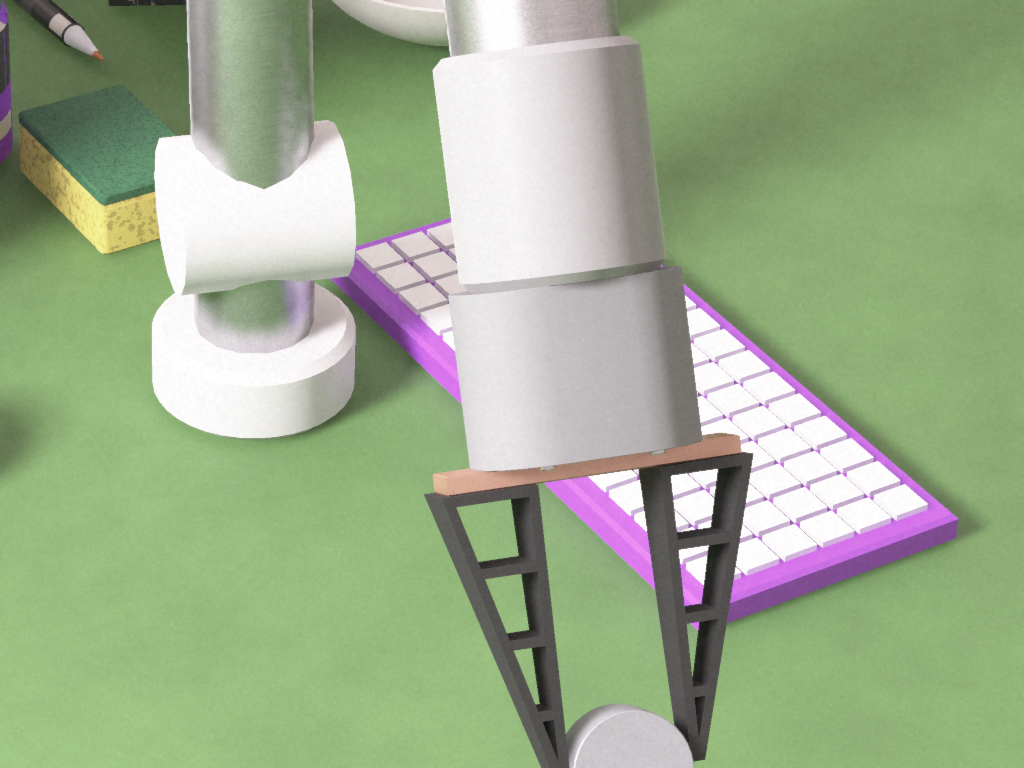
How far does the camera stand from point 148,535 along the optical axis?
5.411 ft

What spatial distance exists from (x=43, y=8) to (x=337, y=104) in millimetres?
162

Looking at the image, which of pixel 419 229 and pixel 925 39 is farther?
pixel 925 39

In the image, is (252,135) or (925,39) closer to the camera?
(252,135)

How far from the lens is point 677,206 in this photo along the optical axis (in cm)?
187.6

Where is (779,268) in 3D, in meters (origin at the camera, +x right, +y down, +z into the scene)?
(0.123, -0.053, 1.835)

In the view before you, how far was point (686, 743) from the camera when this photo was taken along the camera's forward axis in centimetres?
120.0

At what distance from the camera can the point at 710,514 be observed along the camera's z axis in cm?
164.8

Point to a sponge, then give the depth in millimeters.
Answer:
(97,164), 1824 millimeters

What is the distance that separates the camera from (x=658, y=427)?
3.871 ft

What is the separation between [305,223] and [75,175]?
19.8cm

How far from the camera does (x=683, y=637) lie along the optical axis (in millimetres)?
1200

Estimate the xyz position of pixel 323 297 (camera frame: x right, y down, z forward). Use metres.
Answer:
(-0.082, -0.038, 1.737)

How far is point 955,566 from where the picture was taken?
165.4cm

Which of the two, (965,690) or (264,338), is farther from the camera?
(264,338)

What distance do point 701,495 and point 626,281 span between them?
491 mm

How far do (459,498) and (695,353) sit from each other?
1.890ft

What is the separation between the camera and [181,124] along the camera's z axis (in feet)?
6.297
